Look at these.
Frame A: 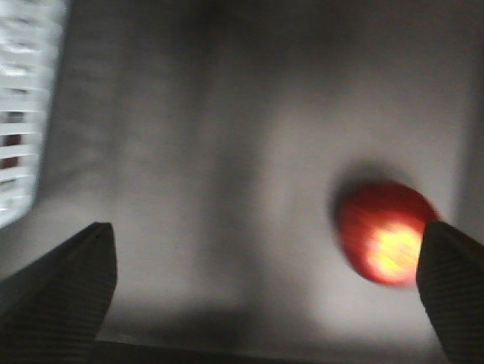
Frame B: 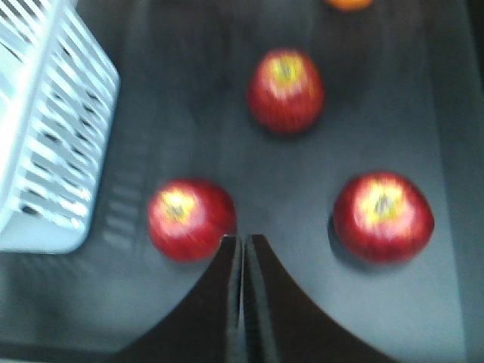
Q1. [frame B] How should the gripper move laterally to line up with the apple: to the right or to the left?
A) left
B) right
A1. B

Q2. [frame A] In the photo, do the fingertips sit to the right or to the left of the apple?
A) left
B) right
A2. A

